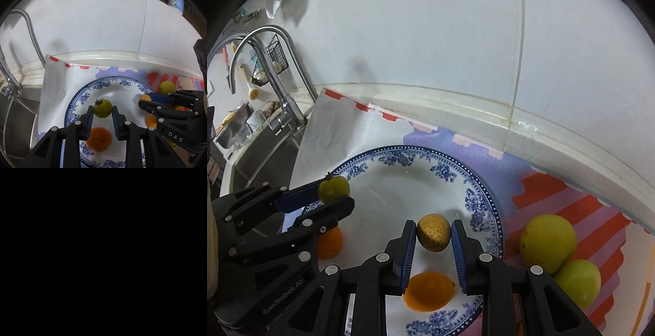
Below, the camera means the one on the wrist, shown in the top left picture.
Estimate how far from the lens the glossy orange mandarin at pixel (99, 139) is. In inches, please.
3.7 inches

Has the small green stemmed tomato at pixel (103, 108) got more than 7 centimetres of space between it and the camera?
Yes

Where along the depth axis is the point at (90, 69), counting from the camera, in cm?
21.0 centimetres

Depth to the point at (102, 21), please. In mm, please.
138 millimetres

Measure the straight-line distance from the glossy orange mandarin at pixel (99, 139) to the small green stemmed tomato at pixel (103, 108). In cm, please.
4.7 centimetres

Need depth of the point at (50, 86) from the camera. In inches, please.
5.5 inches

